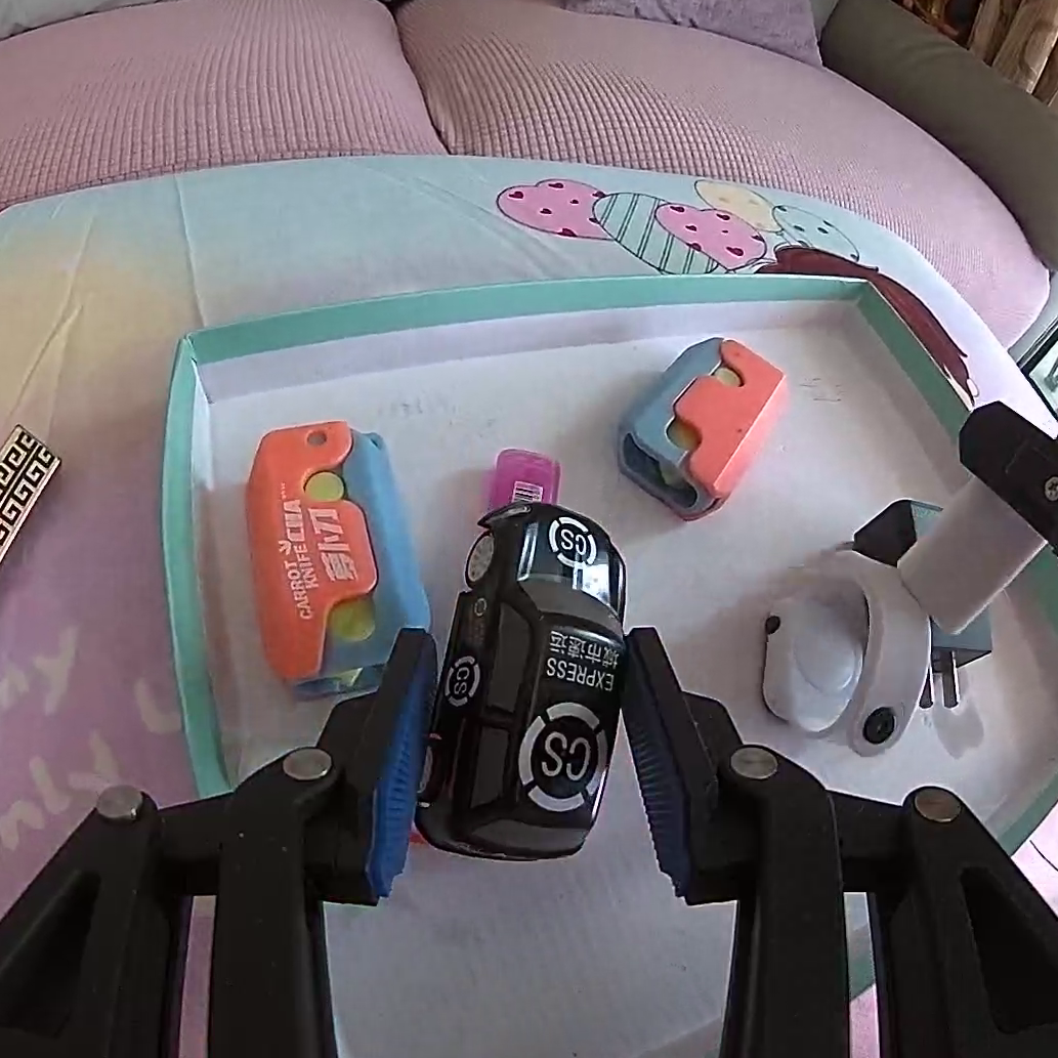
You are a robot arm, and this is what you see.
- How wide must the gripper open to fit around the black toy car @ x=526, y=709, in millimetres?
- 32 millimetres.
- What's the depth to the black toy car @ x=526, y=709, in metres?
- 0.100 metres.
